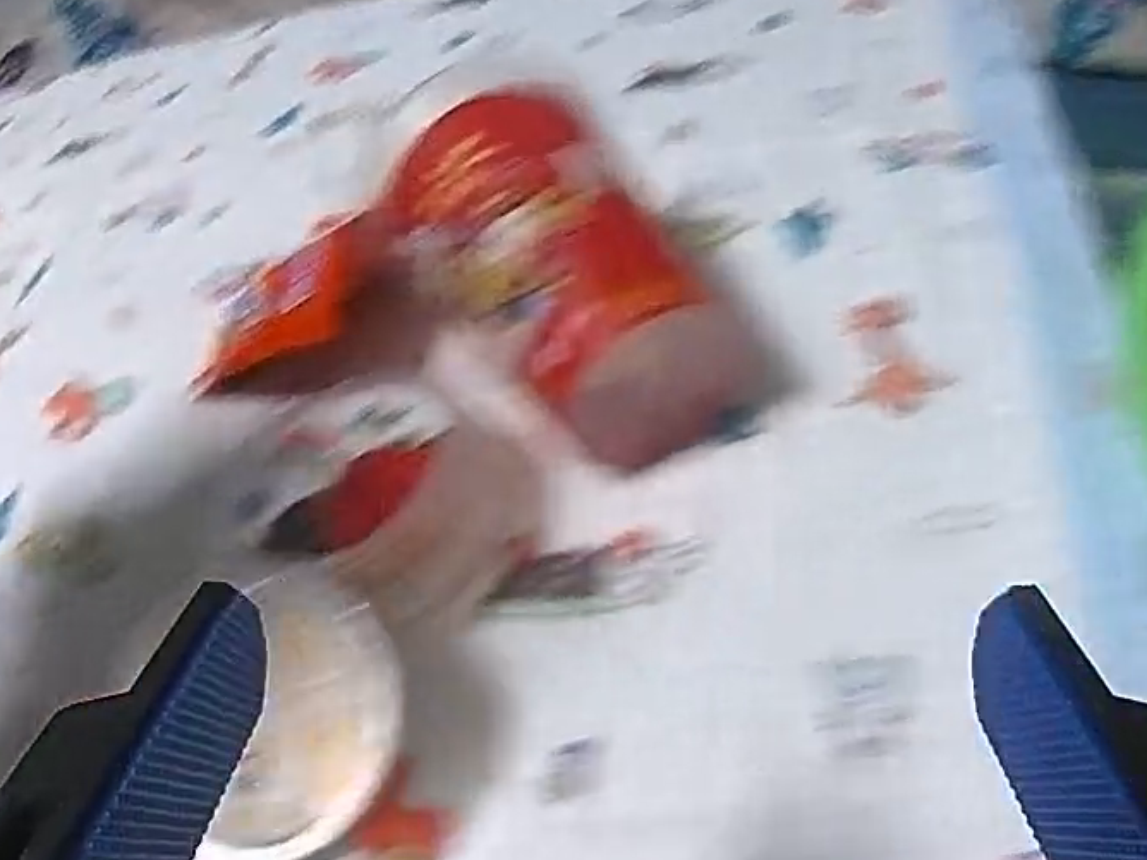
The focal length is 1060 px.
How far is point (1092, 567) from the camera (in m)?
0.234
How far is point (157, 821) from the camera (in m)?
0.082
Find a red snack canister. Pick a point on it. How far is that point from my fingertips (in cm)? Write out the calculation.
Where the fingertips would meet: pixel (627, 609), depth ~ 12.9 cm
Red snack canister: pixel (519, 227), depth ~ 28.5 cm
Ahead = object depth - fingertip depth = 28.5 - 12.9 = 15.6 cm
Right of the fingertips ~ -2.8 cm
Down from the fingertips ~ -6.1 cm
Distance = sqrt(ahead**2 + right**2 + down**2) = sqrt(15.6**2 + (-2.8)**2 + (-6.1)**2) = 17.0 cm
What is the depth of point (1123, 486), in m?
0.248
